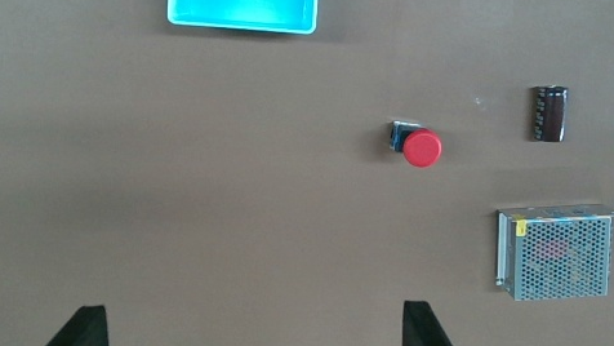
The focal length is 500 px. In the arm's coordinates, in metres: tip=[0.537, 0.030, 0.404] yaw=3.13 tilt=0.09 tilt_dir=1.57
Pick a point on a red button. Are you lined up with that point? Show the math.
Red button: at (422, 145)
Where the gripper would land: (281, 117)
Offset right in the picture: about 0.142 m
Offset up in the picture: about -0.019 m
Picture right, in the arm's axes = (cos(yaw), sin(yaw)) = (cos(3.13), sin(3.13)) = (-1.000, 0.012)
Picture up, in the arm's axes = (-sin(yaw), cos(yaw)) = (-0.012, -1.000)
Move = offset right * picture right + offset up * picture up = 0.142 * (-1.000, 0.012) + (-0.019) * (-0.012, -1.000) = (-0.142, 0.021) m
Goal = tip + move = (0.537, 0.030) + (-0.142, 0.021) = (0.395, 0.051) m
Distance to move = sqrt((-0.142)^2 + 0.021^2) = 0.144 m
Lined up (within 0.02 m)? 0.144 >= 0.02, so no
